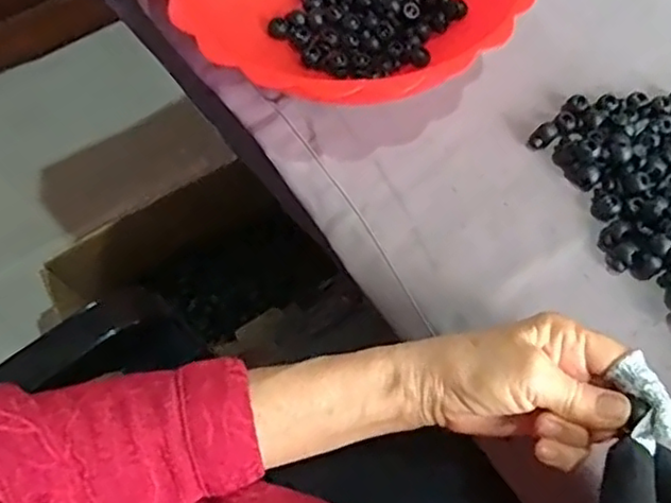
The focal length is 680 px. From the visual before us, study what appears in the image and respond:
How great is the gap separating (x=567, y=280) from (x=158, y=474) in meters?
0.250

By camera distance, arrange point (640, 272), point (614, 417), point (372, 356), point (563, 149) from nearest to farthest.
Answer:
point (614, 417), point (372, 356), point (640, 272), point (563, 149)

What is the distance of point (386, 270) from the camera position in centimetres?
42.5

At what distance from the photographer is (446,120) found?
18.46 inches

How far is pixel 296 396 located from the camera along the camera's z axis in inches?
13.82

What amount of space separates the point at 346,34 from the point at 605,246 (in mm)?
241

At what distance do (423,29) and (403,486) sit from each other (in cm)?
31.4

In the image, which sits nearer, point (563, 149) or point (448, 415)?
point (448, 415)

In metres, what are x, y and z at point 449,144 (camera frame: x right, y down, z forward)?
(0.080, -0.074, 0.461)

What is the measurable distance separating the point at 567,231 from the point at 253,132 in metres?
0.221

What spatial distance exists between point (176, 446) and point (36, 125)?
3.712 feet

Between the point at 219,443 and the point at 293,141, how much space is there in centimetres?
20.6

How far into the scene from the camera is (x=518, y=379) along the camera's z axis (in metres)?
0.323

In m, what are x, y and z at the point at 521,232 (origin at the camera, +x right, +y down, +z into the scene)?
(0.120, -0.012, 0.424)

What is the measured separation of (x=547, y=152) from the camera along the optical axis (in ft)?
1.491

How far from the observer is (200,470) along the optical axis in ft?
1.149

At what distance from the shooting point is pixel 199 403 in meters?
0.348

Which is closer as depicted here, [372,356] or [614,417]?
[614,417]

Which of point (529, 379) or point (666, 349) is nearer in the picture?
point (529, 379)

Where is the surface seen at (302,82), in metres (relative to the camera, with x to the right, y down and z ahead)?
(-0.018, -0.100, 0.408)

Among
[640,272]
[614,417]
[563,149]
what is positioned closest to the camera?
[614,417]

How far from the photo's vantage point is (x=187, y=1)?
1.518 feet

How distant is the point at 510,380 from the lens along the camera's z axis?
1.063 feet
